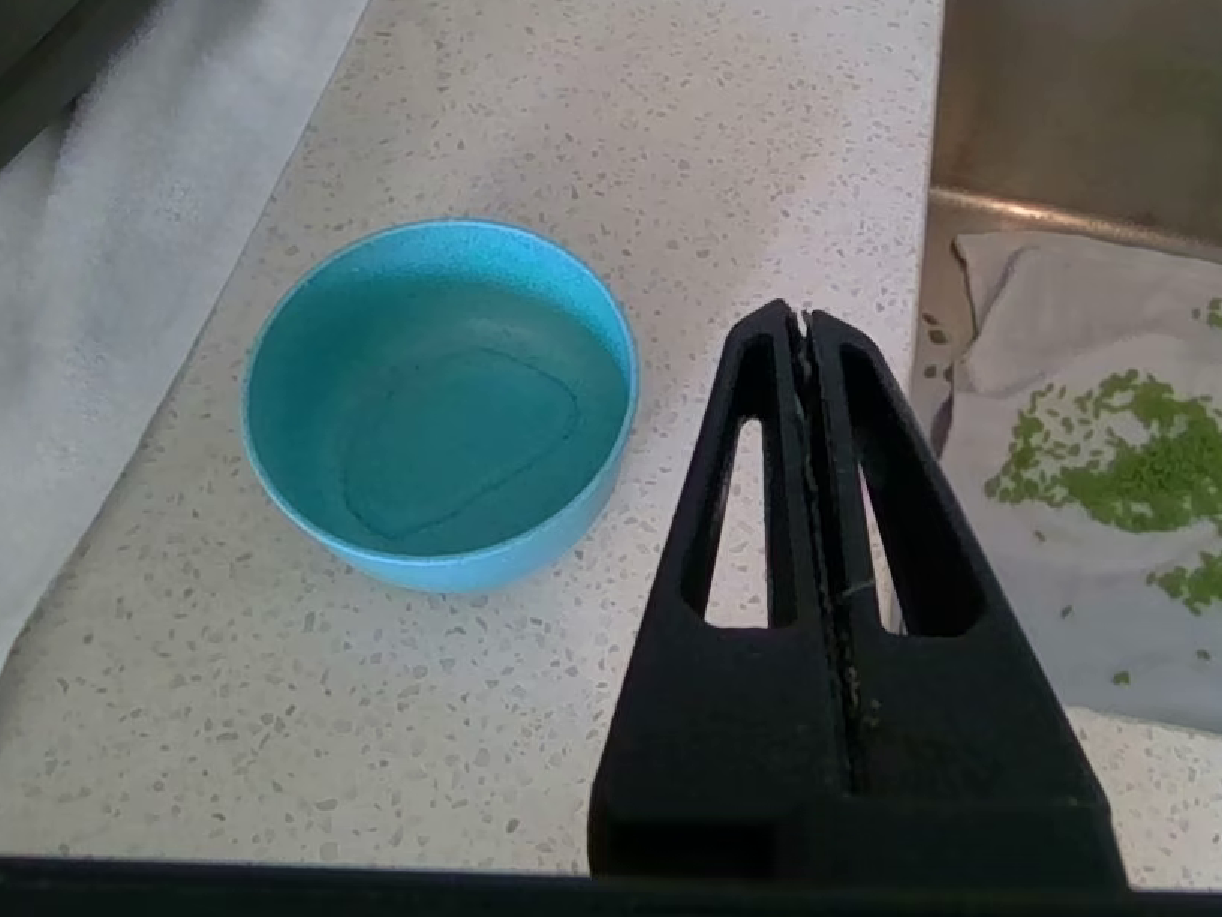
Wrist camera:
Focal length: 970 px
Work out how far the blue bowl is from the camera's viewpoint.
~32.0 cm
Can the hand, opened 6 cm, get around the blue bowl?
Nope
